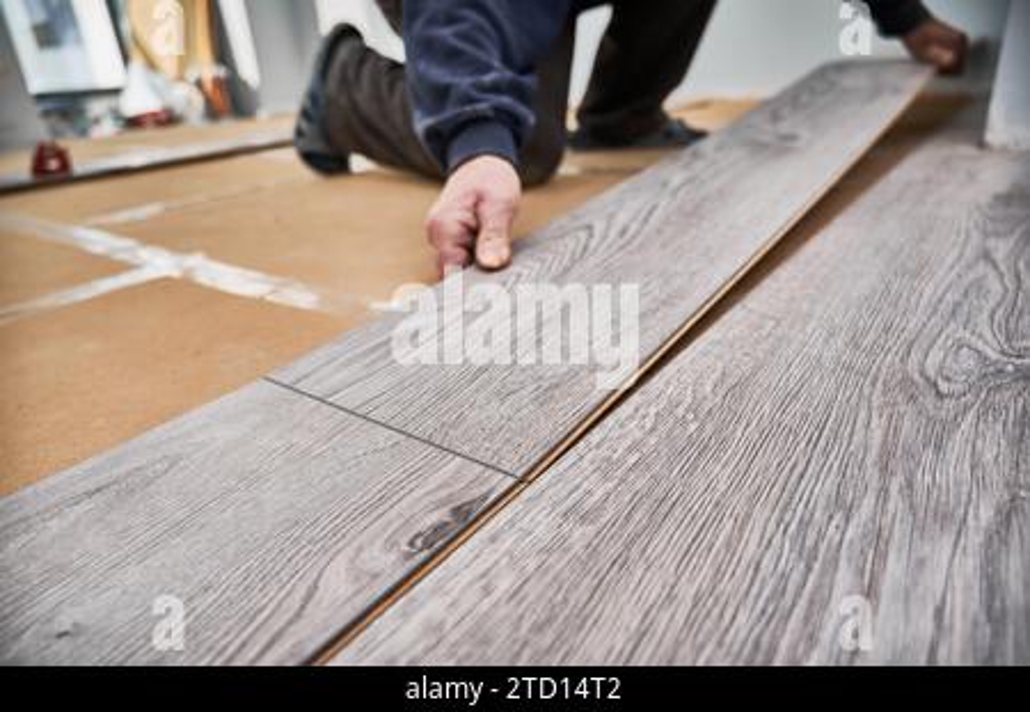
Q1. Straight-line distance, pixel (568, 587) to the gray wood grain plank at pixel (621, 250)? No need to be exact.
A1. 46 centimeters

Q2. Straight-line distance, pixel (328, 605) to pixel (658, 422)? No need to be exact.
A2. 25 centimeters

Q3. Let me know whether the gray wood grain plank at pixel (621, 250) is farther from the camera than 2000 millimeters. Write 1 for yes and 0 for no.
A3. 0

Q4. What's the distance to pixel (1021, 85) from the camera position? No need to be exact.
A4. 109 centimeters

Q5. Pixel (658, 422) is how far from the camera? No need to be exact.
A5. 53 centimeters

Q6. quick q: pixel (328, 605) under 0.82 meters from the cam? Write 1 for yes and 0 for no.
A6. 1

